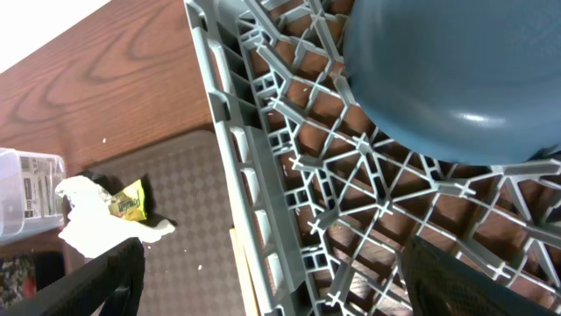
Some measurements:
### Tell me the gap between the fingertips and the yellow-green wrapper. Give it in centimetres.
approximately 36.4 centimetres

